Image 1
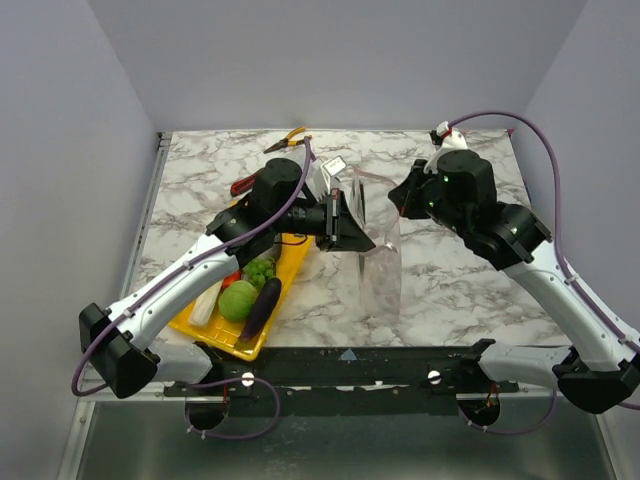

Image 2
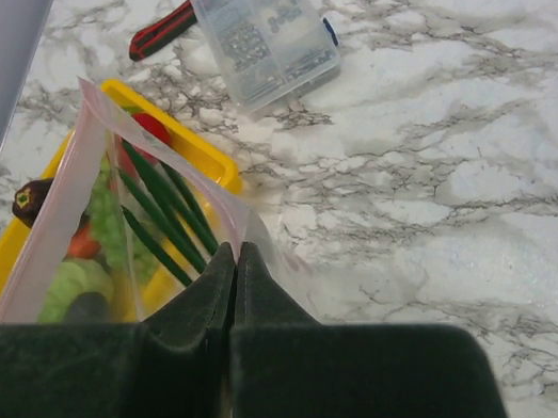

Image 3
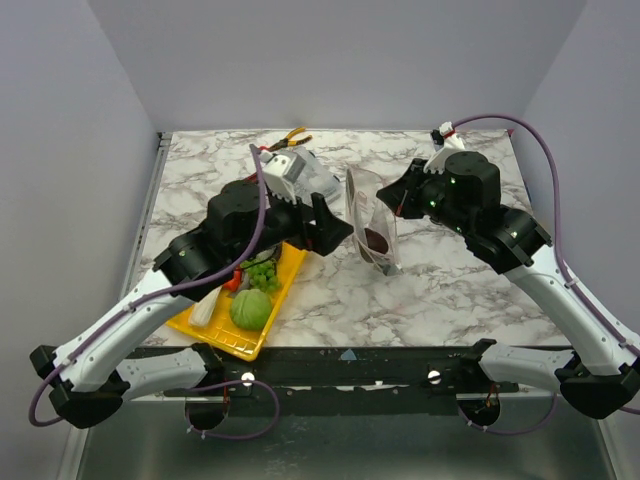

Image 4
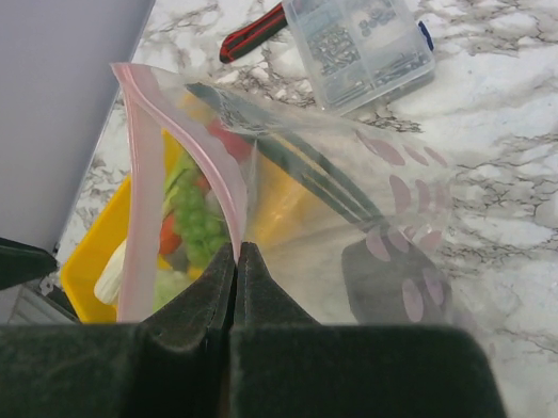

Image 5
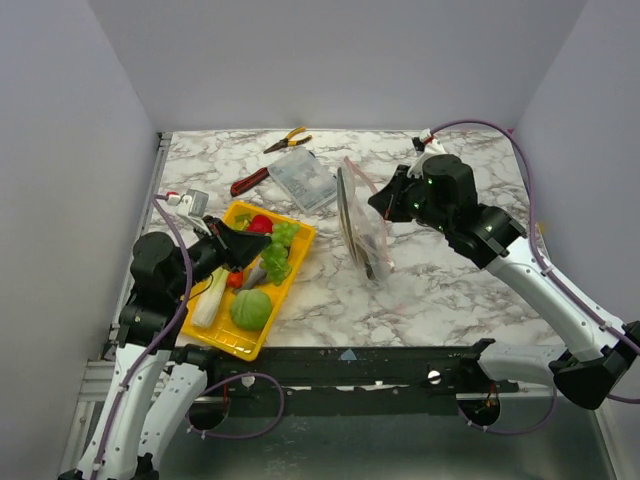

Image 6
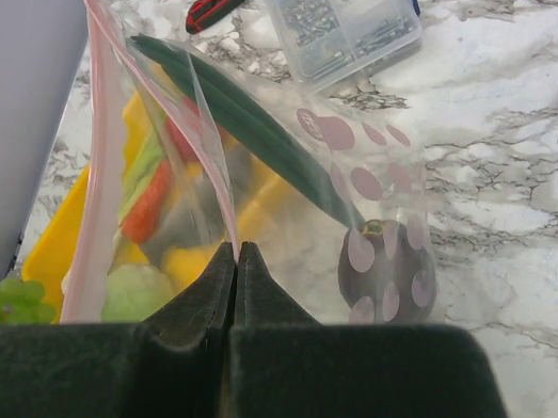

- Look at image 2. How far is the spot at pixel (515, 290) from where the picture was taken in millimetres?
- Approx. 409 mm.
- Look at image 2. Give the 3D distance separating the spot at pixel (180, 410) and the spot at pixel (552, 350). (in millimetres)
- Approx. 438 mm.
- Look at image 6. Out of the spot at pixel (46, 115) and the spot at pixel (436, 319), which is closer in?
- The spot at pixel (436, 319).
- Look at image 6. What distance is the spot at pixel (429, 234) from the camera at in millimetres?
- Approx. 403 mm.
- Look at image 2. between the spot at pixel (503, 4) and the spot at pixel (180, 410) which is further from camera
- The spot at pixel (503, 4).
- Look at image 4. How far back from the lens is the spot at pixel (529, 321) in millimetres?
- Approx. 394 mm.
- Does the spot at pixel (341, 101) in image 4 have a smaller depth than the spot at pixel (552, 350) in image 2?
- Nope.
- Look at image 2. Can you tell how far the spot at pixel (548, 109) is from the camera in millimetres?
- Approx. 427 mm.
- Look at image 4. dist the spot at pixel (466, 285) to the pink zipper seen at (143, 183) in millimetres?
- Approx. 361 mm.
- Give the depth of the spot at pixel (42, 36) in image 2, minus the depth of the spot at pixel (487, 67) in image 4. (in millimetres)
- 237 mm.
